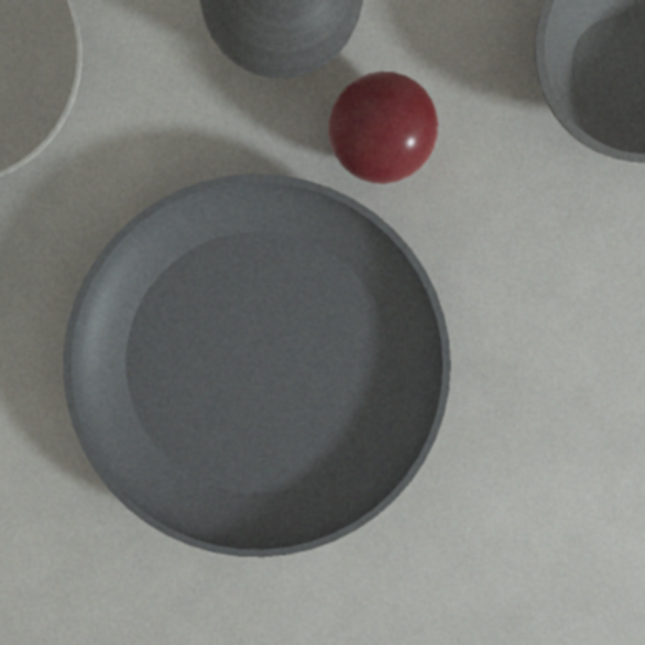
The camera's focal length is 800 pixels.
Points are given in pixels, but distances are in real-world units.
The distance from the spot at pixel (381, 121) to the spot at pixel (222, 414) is 12.7 cm.
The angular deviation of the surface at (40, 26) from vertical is 50 deg.
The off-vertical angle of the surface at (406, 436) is 53 deg.
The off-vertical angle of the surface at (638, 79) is 90 deg.
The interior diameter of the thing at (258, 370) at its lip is 13.9 cm.
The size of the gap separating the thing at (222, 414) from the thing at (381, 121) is 0.7 cm.
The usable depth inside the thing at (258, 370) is 1.5 cm.
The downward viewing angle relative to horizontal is 83 deg.
